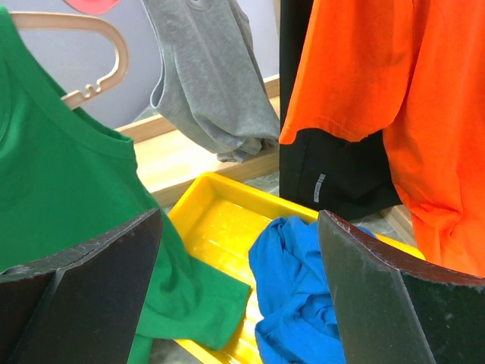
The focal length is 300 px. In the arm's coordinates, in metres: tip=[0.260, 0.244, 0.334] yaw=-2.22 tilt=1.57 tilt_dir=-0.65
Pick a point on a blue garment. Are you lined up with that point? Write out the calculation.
Blue garment: at (297, 331)
Spot straight below the gripper: (300, 340)
Error right in the image ≈ -0.003 m
Error up in the image ≈ 0.010 m
Image right, in the arm's axes = (cos(yaw), sin(yaw)) = (cos(-2.22), sin(-2.22)) = (-0.605, -0.797)
Image up, in the arm's axes = (-sin(yaw), cos(yaw)) = (0.797, -0.605)
Move = error right × image right + error up × image up = -0.003 × (-0.605, -0.797) + 0.010 × (0.797, -0.605) = (0.010, -0.004) m
New position = tip + move = (0.260, 0.244) + (0.010, -0.004) = (0.270, 0.240) m
Length of the move = √(0.010² + (-0.004)²) = 0.011 m
Lined up (within 0.02 m)? 0.011 < 0.02, so yes
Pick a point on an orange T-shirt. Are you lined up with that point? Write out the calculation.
Orange T-shirt: at (396, 66)
Spot straight below the gripper: (300, 340)
Error right in the image ≈ 0.140 m
Error up in the image ≈ 0.191 m
Image right, in the arm's axes = (cos(yaw), sin(yaw)) = (cos(-2.22), sin(-2.22)) = (-0.605, -0.797)
Image up, in the arm's axes = (-sin(yaw), cos(yaw)) = (0.797, -0.605)
Move = error right × image right + error up × image up = 0.140 × (-0.605, -0.797) + 0.191 × (0.797, -0.605) = (0.068, -0.227) m
New position = tip + move = (0.260, 0.244) + (0.068, -0.227) = (0.328, 0.017) m
Length of the move = √(0.068² + (-0.227)²) = 0.237 m
Lined up (within 0.02 m)? 0.237 ≥ 0.02, so no
